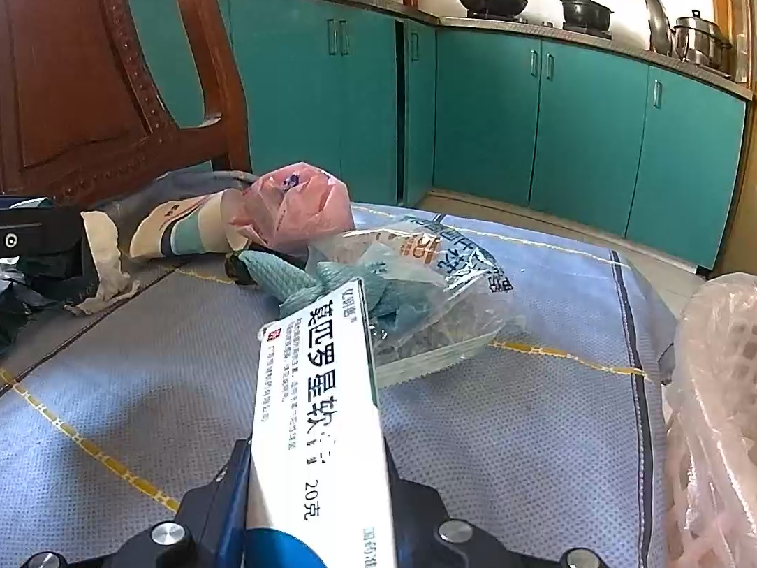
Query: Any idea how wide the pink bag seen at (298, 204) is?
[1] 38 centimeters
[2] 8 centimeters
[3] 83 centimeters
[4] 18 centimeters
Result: 2
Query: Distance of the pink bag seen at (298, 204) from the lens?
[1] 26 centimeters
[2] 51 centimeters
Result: 1
